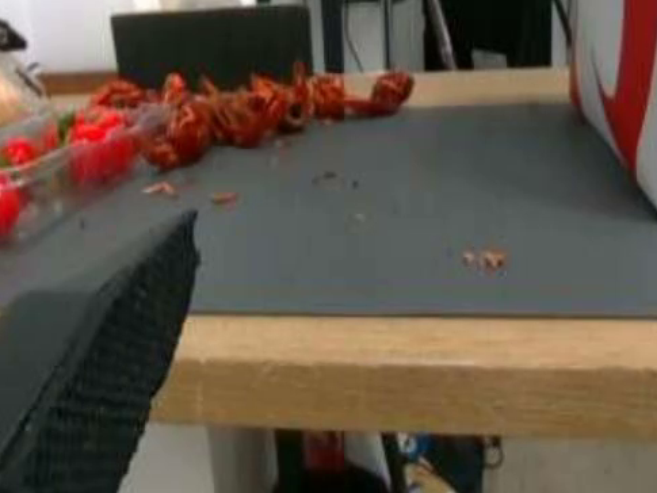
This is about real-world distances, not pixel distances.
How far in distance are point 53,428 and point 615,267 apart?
248 mm

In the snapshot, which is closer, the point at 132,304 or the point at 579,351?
the point at 132,304

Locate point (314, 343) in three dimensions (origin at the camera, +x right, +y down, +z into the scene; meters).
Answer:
(-0.004, 0.027, 0.251)

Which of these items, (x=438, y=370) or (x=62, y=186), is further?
(x=62, y=186)

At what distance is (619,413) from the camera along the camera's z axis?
212mm

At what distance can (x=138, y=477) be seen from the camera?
1.20m

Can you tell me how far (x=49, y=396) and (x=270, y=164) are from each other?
41.0cm

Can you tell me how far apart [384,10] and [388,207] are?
1655 millimetres

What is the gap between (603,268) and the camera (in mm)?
274

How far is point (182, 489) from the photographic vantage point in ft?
3.87

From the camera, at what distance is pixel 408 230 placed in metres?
0.34

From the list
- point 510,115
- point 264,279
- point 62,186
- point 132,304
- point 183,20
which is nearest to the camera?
point 132,304

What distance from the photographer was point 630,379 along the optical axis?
0.21 metres

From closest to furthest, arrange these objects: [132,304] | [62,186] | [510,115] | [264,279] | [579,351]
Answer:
1. [132,304]
2. [579,351]
3. [264,279]
4. [62,186]
5. [510,115]

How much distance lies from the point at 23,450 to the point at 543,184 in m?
0.35

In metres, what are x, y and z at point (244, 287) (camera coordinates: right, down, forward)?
(-0.036, 0.014, 0.303)

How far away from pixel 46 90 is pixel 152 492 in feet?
1.80

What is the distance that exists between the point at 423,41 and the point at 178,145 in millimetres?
2324

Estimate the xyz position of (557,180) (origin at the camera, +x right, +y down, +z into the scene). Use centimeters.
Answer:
(14.1, -3.0, 38.6)

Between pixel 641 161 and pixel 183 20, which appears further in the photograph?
pixel 183 20

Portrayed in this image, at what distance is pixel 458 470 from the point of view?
137.5 centimetres

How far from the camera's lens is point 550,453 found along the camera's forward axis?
5.023 feet

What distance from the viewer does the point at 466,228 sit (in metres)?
0.34
